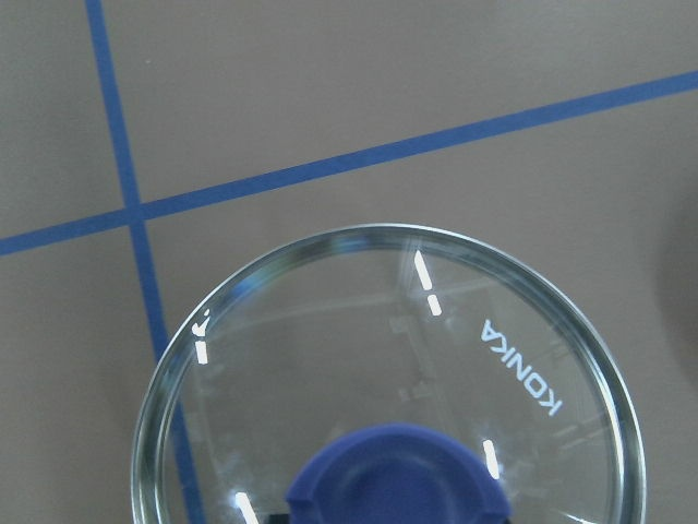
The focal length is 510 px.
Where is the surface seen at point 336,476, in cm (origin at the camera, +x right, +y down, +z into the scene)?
(-0.4, 6.2, 14.8)

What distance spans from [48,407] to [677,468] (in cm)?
35.1

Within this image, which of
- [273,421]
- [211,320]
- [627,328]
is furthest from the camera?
[627,328]

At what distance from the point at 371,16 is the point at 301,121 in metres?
0.073

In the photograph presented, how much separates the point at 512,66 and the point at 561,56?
2.8 centimetres

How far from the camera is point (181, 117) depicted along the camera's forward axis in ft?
0.978

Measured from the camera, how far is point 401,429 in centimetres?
15.1

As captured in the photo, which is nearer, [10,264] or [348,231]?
[348,231]

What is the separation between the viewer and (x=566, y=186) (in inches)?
11.02

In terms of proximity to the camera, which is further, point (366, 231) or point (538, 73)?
point (538, 73)

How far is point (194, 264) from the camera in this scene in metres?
0.292

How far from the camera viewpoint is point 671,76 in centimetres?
28.0

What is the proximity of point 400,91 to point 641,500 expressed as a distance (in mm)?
229

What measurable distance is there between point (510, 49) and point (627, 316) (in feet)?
0.529

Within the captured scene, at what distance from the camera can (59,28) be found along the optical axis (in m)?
0.307

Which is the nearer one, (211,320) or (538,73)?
(211,320)

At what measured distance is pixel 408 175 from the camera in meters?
0.286

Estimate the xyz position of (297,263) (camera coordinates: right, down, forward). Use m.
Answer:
(-0.022, 0.000, 0.211)

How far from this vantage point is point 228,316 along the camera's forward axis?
0.695ft

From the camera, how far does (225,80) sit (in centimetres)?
29.8

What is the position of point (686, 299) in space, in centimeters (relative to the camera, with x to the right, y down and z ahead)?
(18.2, 1.9, 27.2)

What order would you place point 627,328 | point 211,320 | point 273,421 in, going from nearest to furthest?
point 211,320 → point 273,421 → point 627,328

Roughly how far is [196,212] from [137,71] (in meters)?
0.093
